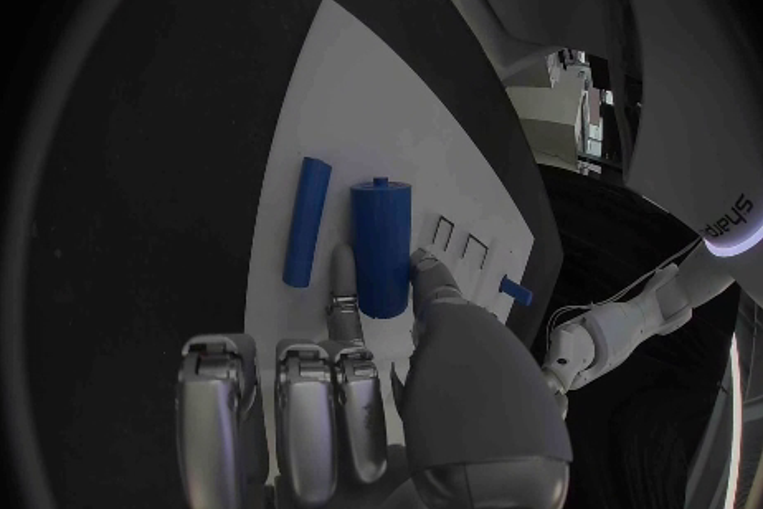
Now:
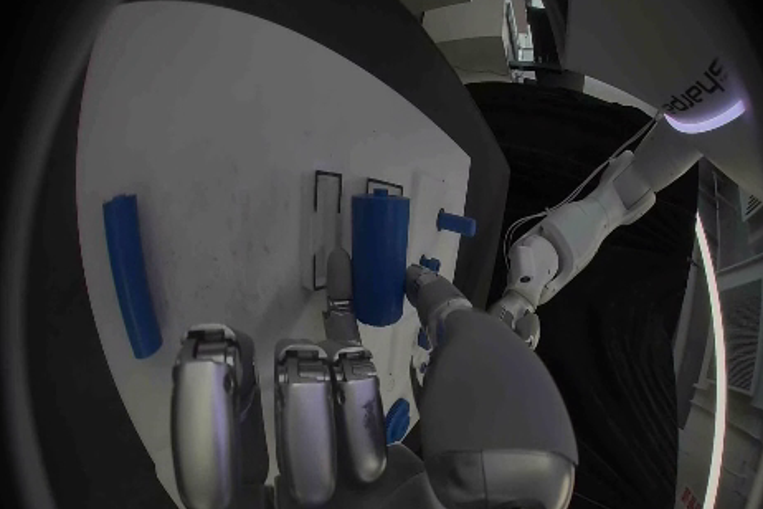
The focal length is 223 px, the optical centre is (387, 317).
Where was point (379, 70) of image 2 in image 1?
[485, 149]
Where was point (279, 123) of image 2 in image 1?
[421, 166]
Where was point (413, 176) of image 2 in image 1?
[492, 241]
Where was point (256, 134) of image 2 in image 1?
[406, 167]
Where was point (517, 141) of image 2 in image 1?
[575, 230]
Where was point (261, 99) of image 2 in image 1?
[414, 144]
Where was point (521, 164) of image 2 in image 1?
[574, 254]
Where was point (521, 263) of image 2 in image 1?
[560, 346]
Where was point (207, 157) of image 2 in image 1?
[373, 166]
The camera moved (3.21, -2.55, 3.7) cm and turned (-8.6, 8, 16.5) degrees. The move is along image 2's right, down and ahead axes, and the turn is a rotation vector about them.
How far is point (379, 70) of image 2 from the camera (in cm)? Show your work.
In image 1: (485, 149)
Lens distortion: too large to triangulate
Depth ≈ 12.6 cm
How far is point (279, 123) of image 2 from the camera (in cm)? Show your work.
In image 1: (421, 166)
Lens distortion: too large to triangulate
Depth ≈ 9.0 cm
